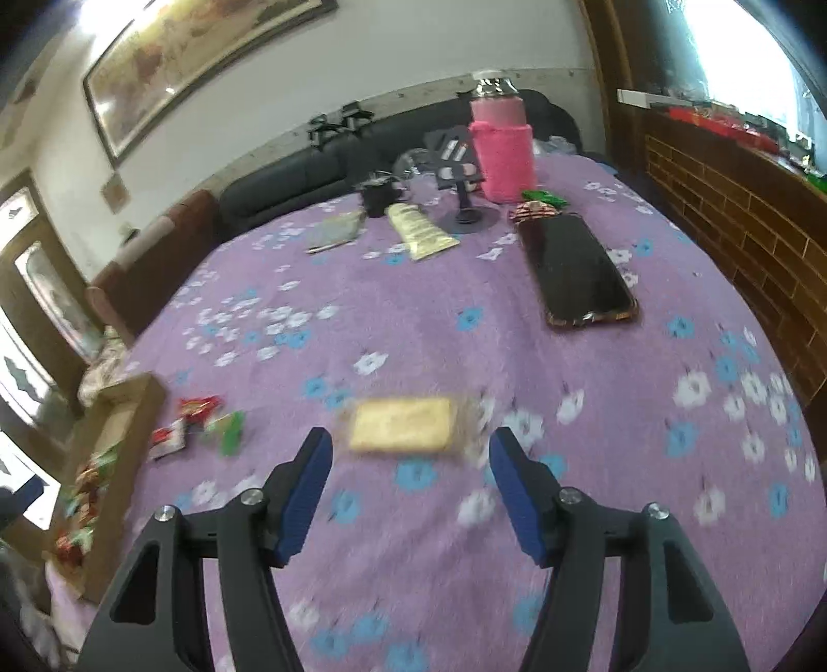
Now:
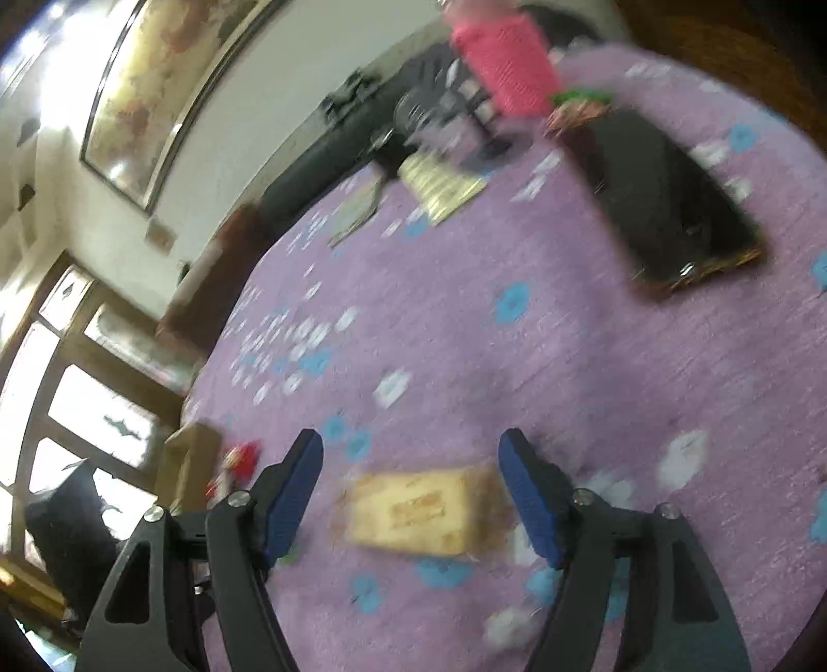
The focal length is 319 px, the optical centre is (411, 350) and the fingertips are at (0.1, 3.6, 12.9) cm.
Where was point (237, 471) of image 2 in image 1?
[191, 419]
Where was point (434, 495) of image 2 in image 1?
[424, 411]
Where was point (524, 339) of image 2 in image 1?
[476, 340]
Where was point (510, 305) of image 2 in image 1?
[468, 320]
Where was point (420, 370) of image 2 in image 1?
[396, 352]
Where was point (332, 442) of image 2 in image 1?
[312, 396]
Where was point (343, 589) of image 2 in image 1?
[325, 504]
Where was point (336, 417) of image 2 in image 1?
[317, 380]
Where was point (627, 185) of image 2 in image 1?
[559, 264]
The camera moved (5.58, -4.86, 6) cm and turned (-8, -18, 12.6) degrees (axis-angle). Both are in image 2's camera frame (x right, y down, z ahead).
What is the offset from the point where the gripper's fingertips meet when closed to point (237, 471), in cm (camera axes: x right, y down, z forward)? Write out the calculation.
Same point in image 1: (191, 419)
Lens distortion: large, but it has little effect on this depth
With the camera's turn undone = (191, 419) rotated by (8, 18, -12.6) degrees = (331, 396)
Parallax in x = 331 - 237 = 94 px
Pixels from centre = 331 - 411 = -80 px
Depth = (focal length × move right - pixels from centre × move ahead) / parallax = (319 × 5.58 - (-80) × 6) / 94 = (1780.02 - (-480)) / 94 = 2260.02 / 94 = 24.0 cm
Right of the camera ≈ -15.7 cm
Down from the camera ≈ 10.9 cm
From the fingertips = (right, down, depth) - fingertips = (-15.7, 10.9, 24.0) - (0.1, 3.6, 12.9) = (-15.8, 7.3, 11.1) cm
Between the fingers? no
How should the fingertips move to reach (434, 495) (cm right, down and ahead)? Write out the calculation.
Same point in image 1: (424, 411)
Lens distortion: small
With the camera's turn undone = (424, 411) rotated by (8, 18, -12.6) degrees = (537, 352)
Parallax in y = 352 - 495 = -143 px
Pixels from centre = 352 - 350 = 2 px
Depth = (focal length × move down - pixels from centre × move ahead) / parallax = (319 × (-4.86) - 2 × 6) / (-143) = (-1550.34 - 12) / (-143) = -1562.34 / (-143) = 10.9 cm
Right of the camera ≈ 0.9 cm
Down from the camera ≈ 5.4 cm
From the fingertips = (right, down, depth) - fingertips = (0.9, 5.4, 10.9) - (0.1, 3.6, 12.9) = (0.8, 1.8, -2.0) cm
Between the fingers? maybe
